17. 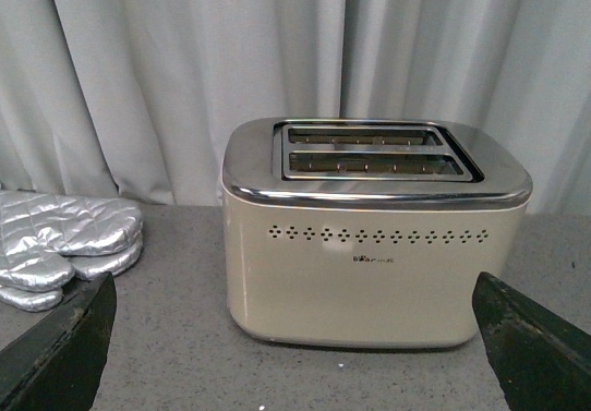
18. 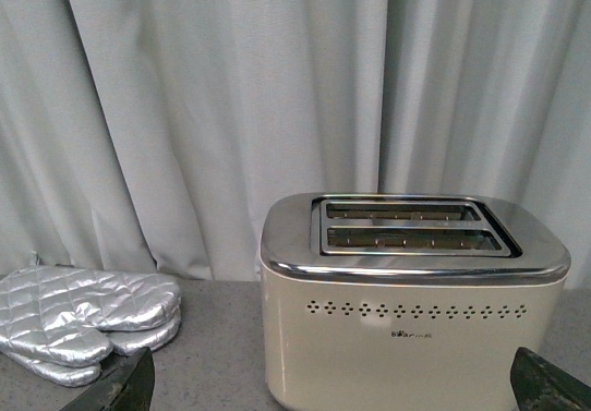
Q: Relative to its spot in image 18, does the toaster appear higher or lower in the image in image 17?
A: Higher.
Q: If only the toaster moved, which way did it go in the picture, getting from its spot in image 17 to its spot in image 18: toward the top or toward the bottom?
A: Toward the bottom.
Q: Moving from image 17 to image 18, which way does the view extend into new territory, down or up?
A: Up.
